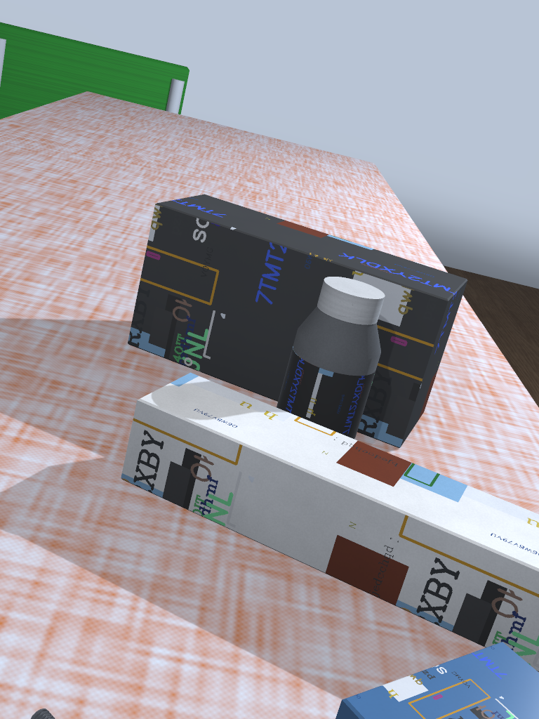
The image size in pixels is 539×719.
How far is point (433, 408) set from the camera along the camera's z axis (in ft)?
1.826

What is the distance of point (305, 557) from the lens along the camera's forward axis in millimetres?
356

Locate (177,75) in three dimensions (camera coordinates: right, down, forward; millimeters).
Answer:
(-201, -622, 1950)

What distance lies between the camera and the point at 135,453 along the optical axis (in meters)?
0.378

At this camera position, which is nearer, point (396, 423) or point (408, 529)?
point (408, 529)

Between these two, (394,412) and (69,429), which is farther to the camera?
(394,412)

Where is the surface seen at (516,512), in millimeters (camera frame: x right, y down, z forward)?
(99, 61, 357)

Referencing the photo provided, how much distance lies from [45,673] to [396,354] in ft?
0.865

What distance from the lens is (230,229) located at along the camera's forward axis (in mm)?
490

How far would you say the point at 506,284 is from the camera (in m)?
4.817

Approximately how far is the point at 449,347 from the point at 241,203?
0.412m

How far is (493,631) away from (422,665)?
1.33 inches

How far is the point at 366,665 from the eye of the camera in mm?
309

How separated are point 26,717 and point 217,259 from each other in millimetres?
294

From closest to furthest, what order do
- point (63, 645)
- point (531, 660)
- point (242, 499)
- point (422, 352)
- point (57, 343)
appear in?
point (63, 645) → point (531, 660) → point (242, 499) → point (422, 352) → point (57, 343)

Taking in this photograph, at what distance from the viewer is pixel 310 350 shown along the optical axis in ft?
1.372

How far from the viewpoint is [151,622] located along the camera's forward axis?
0.302 meters
